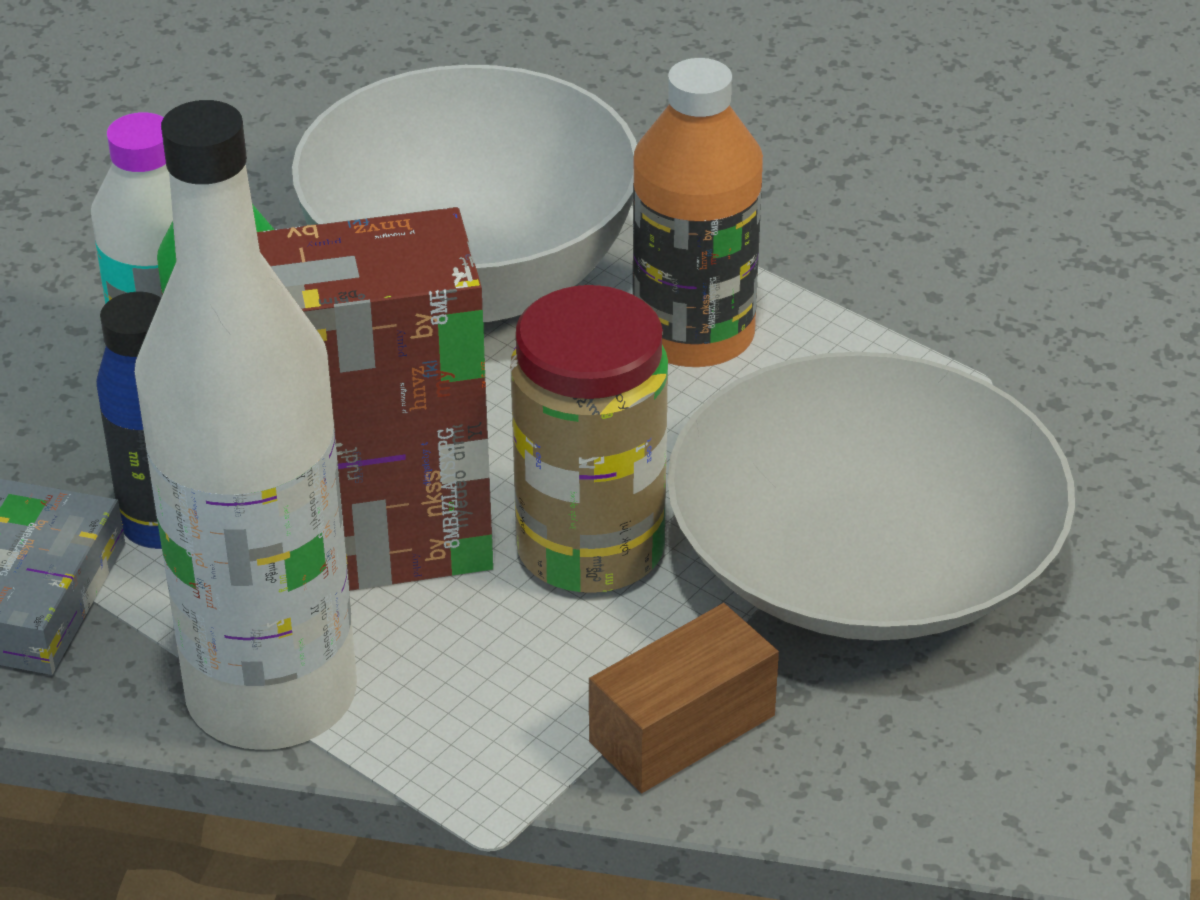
(1) Say which is more distant from the camera: the surface at column 48, row 119 or the jar @ column 589, row 438. Format: JSON
Solution: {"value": "surface at column 48, row 119"}
(2) Estimate how far from the lens the bowl @ column 870, row 494 is. Use m. Format: JSON
Solution: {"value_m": 1.28}
(3) Estimate the distance between the camera and the surface at column 268, row 295. Use m. Format: JSON
Solution: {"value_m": 1.04}
(4) Any idea how far the bottle @ column 698, row 219 is from the jar @ column 589, row 438? Use m. Format: JSON
Solution: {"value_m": 0.17}
